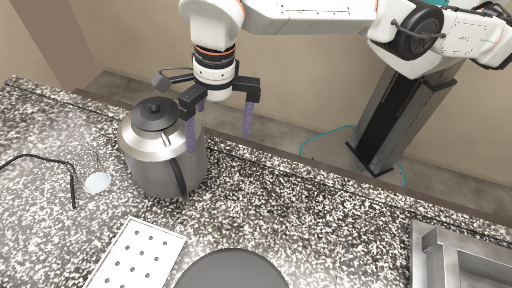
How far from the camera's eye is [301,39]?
1.60 m

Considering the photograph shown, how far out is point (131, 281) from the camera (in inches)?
23.32

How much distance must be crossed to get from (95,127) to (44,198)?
236mm

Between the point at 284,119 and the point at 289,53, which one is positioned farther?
the point at 284,119

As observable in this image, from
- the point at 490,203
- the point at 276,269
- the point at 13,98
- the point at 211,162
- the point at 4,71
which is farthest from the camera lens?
the point at 490,203

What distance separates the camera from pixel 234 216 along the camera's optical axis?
0.70 metres

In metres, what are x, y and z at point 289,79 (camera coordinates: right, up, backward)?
(0.211, 0.406, -1.833)

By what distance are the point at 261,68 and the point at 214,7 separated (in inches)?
59.53

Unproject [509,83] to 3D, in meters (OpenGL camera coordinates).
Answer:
(1.234, 0.295, -1.417)

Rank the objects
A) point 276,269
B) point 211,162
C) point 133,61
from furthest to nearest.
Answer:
point 133,61, point 211,162, point 276,269

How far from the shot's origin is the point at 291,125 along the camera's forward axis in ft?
6.95

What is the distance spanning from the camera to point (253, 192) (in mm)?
752

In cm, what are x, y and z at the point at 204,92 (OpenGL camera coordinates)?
(-8.3, 8.3, -46.7)

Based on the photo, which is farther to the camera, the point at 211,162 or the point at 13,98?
the point at 13,98

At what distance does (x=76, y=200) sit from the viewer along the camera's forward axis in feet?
2.33

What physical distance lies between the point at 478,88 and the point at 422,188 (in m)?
0.68

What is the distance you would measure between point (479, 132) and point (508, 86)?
1.075ft

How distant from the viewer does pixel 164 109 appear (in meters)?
0.61

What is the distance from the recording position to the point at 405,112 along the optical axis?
124.9 centimetres

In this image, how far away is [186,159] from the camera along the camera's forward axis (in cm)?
63.1

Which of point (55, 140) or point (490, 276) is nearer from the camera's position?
point (490, 276)

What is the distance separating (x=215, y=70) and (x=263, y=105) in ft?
5.39

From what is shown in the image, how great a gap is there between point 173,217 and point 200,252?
0.11 metres
